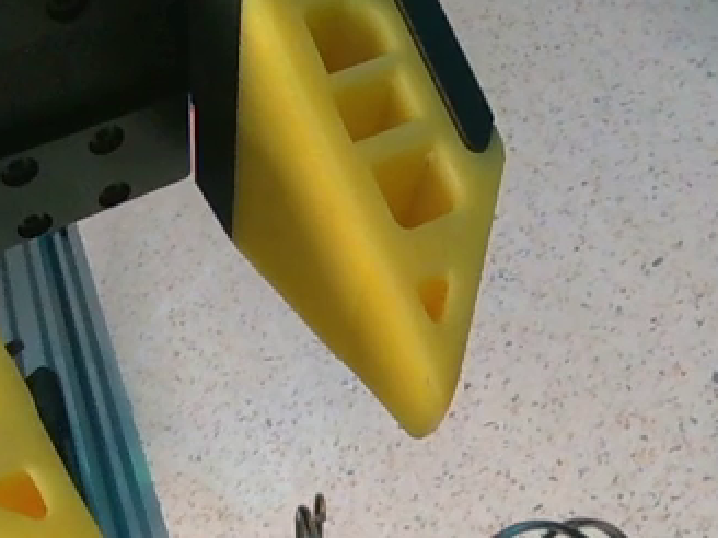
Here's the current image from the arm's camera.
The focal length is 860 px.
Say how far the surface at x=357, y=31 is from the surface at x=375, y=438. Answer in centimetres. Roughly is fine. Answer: It comes to 33 centimetres.
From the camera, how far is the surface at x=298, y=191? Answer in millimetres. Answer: 127 millimetres or so.
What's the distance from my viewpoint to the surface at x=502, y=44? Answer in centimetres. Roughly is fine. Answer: About 53 centimetres.
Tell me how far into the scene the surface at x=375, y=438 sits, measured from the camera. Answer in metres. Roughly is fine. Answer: Roughly 0.43 metres from the viewpoint.
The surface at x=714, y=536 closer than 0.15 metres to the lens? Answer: nope
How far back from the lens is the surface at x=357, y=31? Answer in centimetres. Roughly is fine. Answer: 12 centimetres, roughly.
